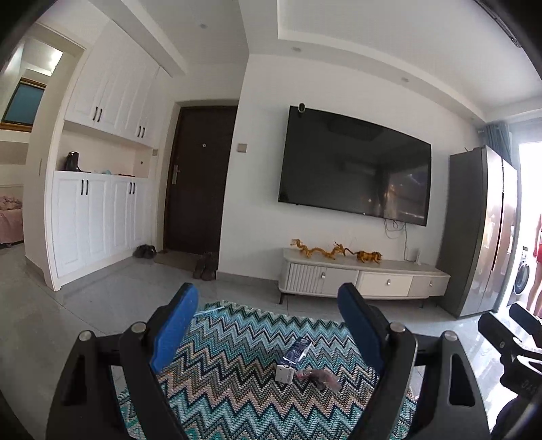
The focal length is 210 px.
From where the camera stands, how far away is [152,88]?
179.8cm

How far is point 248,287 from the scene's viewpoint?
1879mm

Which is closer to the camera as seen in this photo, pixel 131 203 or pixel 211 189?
pixel 131 203

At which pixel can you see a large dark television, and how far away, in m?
[353, 175], 1.723 m

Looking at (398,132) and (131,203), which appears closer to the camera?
(398,132)

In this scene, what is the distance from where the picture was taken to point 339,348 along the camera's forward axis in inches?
19.61

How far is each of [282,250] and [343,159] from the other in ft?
3.278

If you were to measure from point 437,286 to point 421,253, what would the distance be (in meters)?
0.431

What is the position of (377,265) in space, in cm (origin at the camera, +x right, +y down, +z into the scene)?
(98.4, 33.2, 167.1)

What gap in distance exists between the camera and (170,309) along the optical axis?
0.091 metres

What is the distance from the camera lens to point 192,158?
8.154 feet

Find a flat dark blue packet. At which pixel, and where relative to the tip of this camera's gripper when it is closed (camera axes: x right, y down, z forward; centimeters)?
[298, 349], offset (7.2, 25.4, 30.2)

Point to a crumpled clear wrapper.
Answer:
[321, 376]

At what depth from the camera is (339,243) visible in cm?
184.4

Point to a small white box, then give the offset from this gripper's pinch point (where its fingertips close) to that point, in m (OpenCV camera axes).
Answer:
(284,374), offset (0.035, 0.273, 0.230)

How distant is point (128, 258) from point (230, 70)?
263.3cm

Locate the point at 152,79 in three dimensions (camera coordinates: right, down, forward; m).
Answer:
(-1.385, -1.791, 1.723)

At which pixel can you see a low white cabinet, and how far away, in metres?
(362,281), 1.598 metres

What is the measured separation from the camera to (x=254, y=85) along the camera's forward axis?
5.672ft

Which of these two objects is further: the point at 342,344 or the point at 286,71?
the point at 286,71

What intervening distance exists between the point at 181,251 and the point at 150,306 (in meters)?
1.394

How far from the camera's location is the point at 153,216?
2.410 metres

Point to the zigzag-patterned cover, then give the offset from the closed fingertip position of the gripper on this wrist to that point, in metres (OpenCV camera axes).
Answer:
(237, 342), offset (-0.081, 0.270, 0.365)
